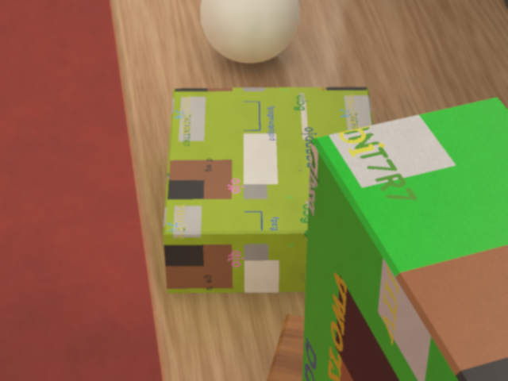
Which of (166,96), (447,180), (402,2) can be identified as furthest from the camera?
(402,2)

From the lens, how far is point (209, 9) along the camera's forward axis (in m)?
0.505

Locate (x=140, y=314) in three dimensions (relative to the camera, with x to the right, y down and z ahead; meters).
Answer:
(-0.143, 0.158, 1.530)

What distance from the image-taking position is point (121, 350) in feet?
4.874

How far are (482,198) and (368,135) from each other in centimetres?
2.5

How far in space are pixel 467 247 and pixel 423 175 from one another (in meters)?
0.019

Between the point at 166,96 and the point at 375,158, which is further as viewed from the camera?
the point at 166,96

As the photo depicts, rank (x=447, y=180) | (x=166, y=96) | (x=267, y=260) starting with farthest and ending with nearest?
(x=166, y=96)
(x=267, y=260)
(x=447, y=180)

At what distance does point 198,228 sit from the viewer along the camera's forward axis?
404mm

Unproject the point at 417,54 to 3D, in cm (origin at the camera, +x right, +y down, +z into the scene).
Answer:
(7.2, -6.0, 53.2)

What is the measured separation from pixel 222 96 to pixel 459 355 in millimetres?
291

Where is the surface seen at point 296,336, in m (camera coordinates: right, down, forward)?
(0.013, 0.045, 0.375)

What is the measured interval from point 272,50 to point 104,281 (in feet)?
3.605

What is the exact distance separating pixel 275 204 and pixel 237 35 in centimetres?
11.3

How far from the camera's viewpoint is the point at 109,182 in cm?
172.3

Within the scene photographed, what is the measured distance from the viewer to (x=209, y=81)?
518 millimetres

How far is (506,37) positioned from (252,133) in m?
0.158

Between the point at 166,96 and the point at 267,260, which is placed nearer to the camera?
the point at 267,260

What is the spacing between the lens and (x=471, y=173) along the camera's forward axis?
0.209 metres

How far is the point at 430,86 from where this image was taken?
514mm

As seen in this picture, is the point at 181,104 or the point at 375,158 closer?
the point at 375,158

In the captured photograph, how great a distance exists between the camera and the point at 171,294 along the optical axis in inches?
16.65

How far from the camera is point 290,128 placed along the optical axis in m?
0.445
